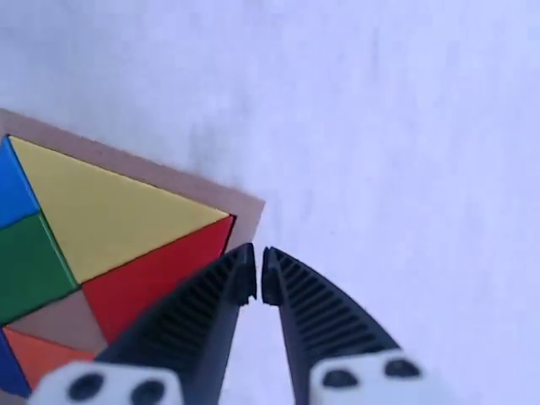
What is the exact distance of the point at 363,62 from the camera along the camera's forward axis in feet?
0.552

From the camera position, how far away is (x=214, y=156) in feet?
0.550

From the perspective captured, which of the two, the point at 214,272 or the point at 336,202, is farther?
the point at 336,202

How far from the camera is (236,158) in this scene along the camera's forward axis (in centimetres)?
16.8

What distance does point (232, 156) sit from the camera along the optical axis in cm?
16.8

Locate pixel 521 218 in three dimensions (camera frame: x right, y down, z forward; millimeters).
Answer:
(107, 7, 169)

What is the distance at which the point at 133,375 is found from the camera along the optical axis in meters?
0.073

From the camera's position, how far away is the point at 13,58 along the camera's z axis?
16.6cm

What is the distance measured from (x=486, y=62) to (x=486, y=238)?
0.254 ft

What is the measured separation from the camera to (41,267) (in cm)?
15.8

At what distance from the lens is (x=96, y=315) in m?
0.159

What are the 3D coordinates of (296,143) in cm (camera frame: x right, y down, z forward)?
(0.8, -2.6, 16.8)

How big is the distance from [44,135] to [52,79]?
27 millimetres

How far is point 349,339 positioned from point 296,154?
9.8cm

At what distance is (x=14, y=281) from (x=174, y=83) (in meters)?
0.106

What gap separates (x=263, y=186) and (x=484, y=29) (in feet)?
0.394

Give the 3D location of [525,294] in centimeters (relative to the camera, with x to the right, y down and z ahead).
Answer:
(10.8, 4.0, 16.8)

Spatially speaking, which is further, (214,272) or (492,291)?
(492,291)

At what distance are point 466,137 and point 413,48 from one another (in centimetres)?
4.5

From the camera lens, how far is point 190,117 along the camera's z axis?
168 mm
